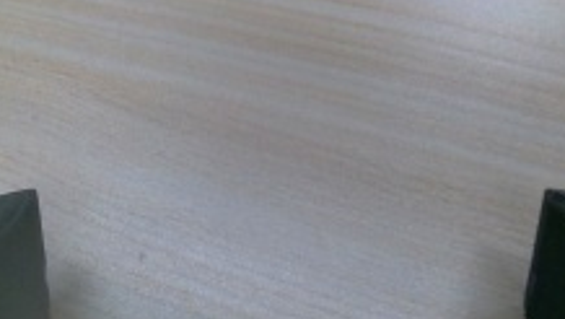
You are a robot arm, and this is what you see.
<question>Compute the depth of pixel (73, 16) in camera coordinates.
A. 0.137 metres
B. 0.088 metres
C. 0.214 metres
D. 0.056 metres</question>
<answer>A. 0.137 metres</answer>
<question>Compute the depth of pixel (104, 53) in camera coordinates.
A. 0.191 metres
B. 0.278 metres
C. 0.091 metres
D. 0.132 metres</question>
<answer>D. 0.132 metres</answer>
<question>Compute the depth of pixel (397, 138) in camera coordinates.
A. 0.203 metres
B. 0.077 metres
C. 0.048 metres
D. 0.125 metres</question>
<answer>D. 0.125 metres</answer>
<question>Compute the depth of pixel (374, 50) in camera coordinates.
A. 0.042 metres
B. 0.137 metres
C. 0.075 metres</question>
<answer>B. 0.137 metres</answer>
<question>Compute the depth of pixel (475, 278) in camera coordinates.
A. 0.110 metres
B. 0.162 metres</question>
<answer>A. 0.110 metres</answer>
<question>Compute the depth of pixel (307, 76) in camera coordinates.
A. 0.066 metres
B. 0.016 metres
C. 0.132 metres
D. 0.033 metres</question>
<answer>C. 0.132 metres</answer>
